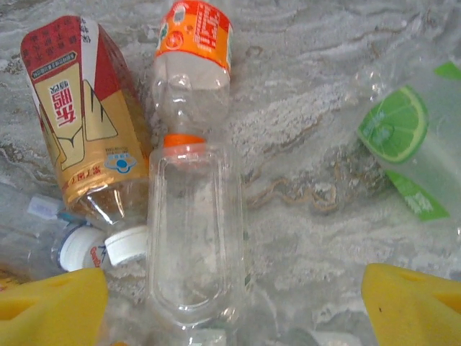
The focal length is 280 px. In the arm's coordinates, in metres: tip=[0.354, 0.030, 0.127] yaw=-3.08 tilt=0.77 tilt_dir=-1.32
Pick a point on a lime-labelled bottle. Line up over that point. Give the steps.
Lime-labelled bottle: at (410, 144)
Where the gripper would land: (262, 270)
Offset right in the picture ≈ 0.089 m
Offset up in the picture ≈ 0.065 m
Picture right, in the arm's axes = (cos(yaw), sin(yaw)) = (cos(-3.08), sin(-3.08)) = (-0.998, -0.062)
Picture up, in the arm's axes = (-sin(yaw), cos(yaw)) = (0.062, -0.998)
Move = offset right * picture right + offset up * picture up = 0.089 * (-0.998, -0.062) + 0.065 * (0.062, -0.998) = (-0.085, -0.070) m
Target = tip + move = (0.354, 0.030) + (-0.085, -0.070) = (0.269, -0.040) m
Distance to move = sqrt((-0.085)^2 + (-0.070)^2) = 0.110 m
Lined up already (within 0.02 m)? 0.110 >= 0.02, so no
